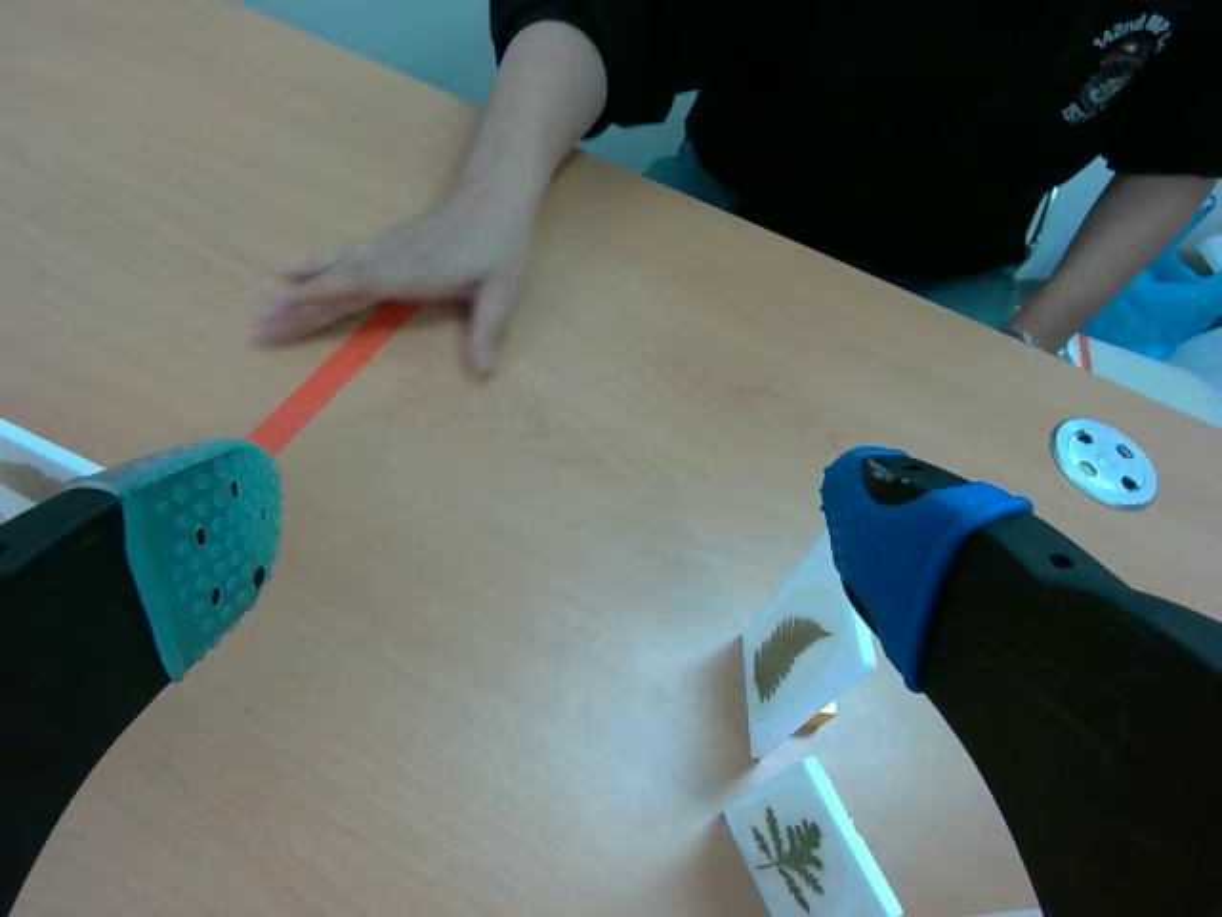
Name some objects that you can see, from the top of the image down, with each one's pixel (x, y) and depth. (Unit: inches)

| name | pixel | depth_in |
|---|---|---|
| blue plastic bag | [1167, 304] | 61.1 |
| red tape strip | [289, 417] | 16.3 |
| white box with leaf | [808, 646] | 12.4 |
| white box with leaf | [793, 831] | 11.0 |

